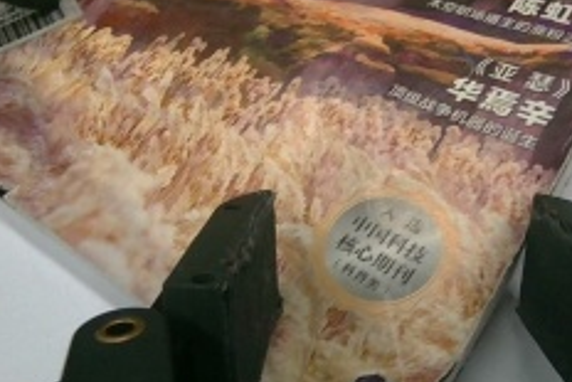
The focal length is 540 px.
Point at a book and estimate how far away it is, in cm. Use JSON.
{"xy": [371, 67], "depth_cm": 12.6}
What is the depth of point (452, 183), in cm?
10.0
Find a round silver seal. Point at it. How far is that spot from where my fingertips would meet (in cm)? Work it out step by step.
Where the fingertips would meet: pixel (399, 247), depth ≈ 11.2 cm
Round silver seal: pixel (385, 240), depth ≈ 9.6 cm
Forward = object depth - fingertip depth = 9.6 - 11.2 = -1.6 cm
Right of the fingertips ≈ -0.4 cm
Down from the fingertips ≈ -0.2 cm
Total distance = sqrt(forward^2 + right^2 + down^2) = sqrt((-1.6)^2 + (-0.4)^2 + (-0.2)^2) = 1.7 cm
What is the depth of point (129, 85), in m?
0.143
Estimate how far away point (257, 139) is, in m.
0.116
